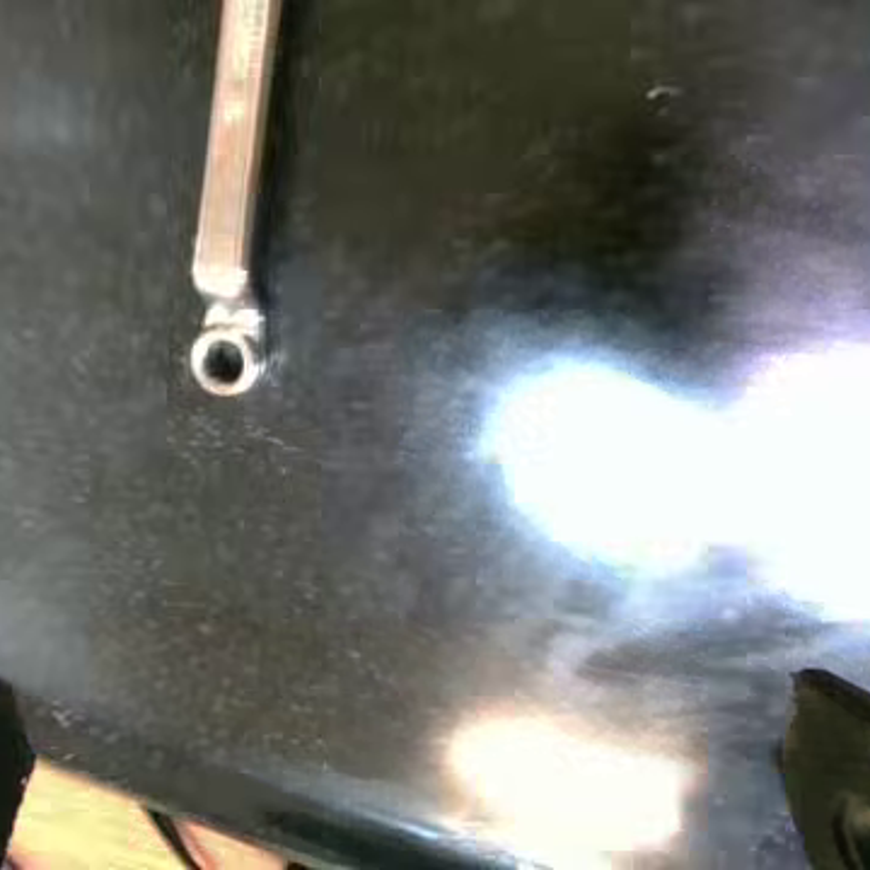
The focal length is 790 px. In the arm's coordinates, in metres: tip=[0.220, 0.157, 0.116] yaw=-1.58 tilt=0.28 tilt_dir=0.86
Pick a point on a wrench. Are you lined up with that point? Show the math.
Wrench: pixel (230, 346)
Spot straight below the gripper: (504, 462)
Gap right in the image ≈ -0.072 m
Gap up in the image ≈ 0.027 m
Image right, in the arm's axes = (cos(yaw), sin(yaw)) = (cos(-1.58), sin(-1.58)) = (-0.009, -1.000)
Image up, in the arm's axes = (-sin(yaw), cos(yaw)) = (1.000, -0.009)
Move = gap right × image right + gap up × image up = -0.072 × (-0.009, -1.000) + 0.027 × (1.000, -0.009) = (0.028, 0.072) m
Target = tip + move = (0.220, 0.157) + (0.028, 0.072) = (0.248, 0.229) m
Length of the move = √(0.028² + 0.072²) = 0.077 m
Lined up (within 0.02 m)? 0.077 ≥ 0.02, so no
